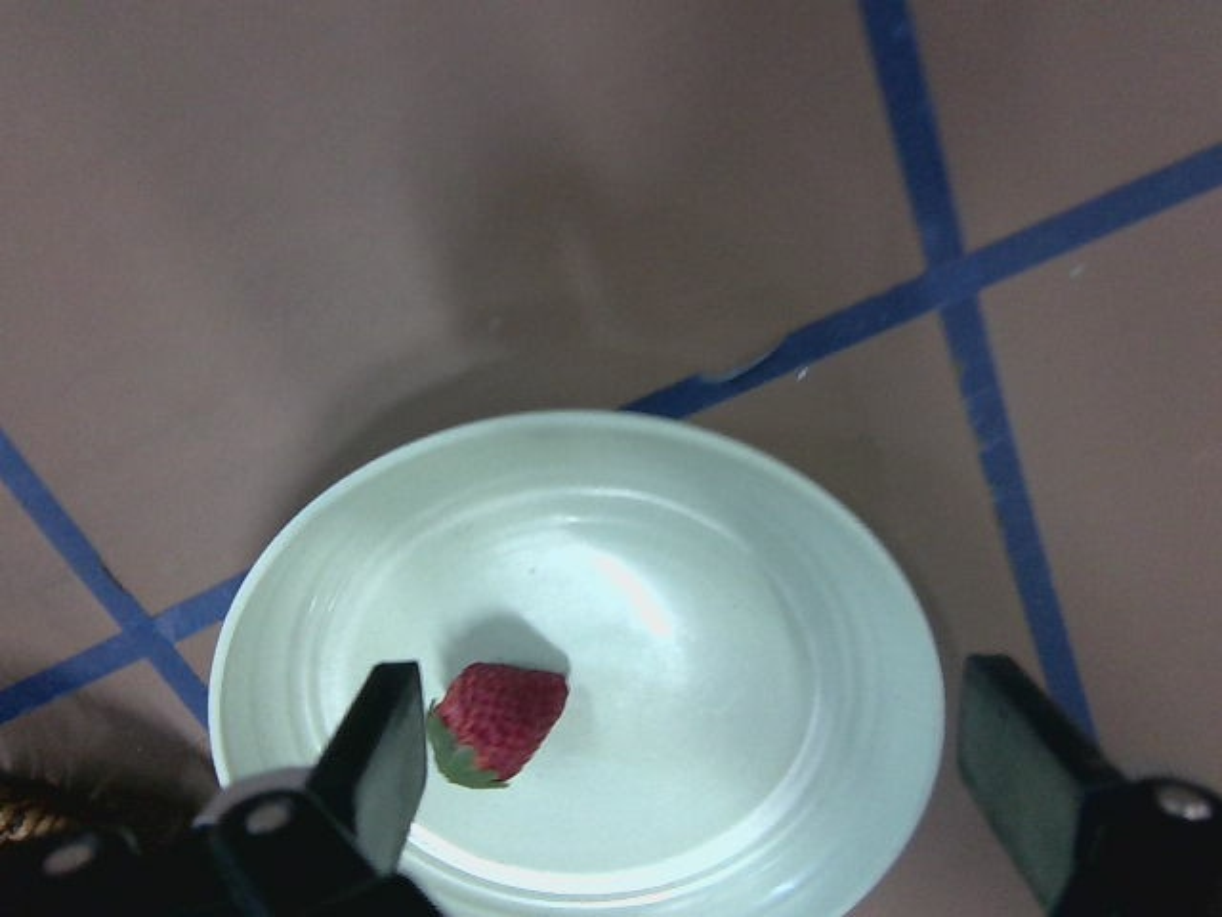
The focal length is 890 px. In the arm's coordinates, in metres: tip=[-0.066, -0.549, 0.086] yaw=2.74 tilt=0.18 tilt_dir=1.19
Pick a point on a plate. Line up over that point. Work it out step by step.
Plate: pixel (736, 763)
Where the gripper would land: (675, 502)
Offset right in the image ≈ 0.018 m
Offset up in the image ≈ -0.089 m
Image right, in the arm's axes = (cos(yaw), sin(yaw)) = (cos(2.74), sin(2.74)) = (-0.920, 0.391)
Image up, in the arm's axes = (-sin(yaw), cos(yaw)) = (-0.391, -0.920)
Move = offset right × image right + offset up × image up = 0.018 × (-0.920, 0.391) + (-0.089) × (-0.391, -0.920) = (0.018, 0.089) m
New position = tip + move = (-0.066, -0.549) + (0.018, 0.089) = (-0.048, -0.460) m
Distance to move = √(0.018² + 0.089²) = 0.091 m
Lined up before the move (within 0.02 m)? 0.091 ≥ 0.02, so no
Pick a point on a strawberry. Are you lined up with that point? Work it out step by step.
Strawberry: pixel (499, 711)
Where the gripper would land: (675, 502)
Offset right in the image ≈ -0.046 m
Offset up in the image ≈ -0.052 m
Image right, in the arm's axes = (cos(yaw), sin(yaw)) = (cos(2.74), sin(2.74)) = (-0.920, 0.391)
Image up, in the arm's axes = (-sin(yaw), cos(yaw)) = (-0.391, -0.920)
Move = offset right × image right + offset up × image up = -0.046 × (-0.920, 0.391) + (-0.052) × (-0.391, -0.920) = (0.063, 0.030) m
New position = tip + move = (-0.066, -0.549) + (0.063, 0.030) = (-0.003, -0.519) m
Distance to move = √(0.063² + 0.030²) = 0.070 m
Lined up (within 0.02 m)? 0.070 ≥ 0.02, so no
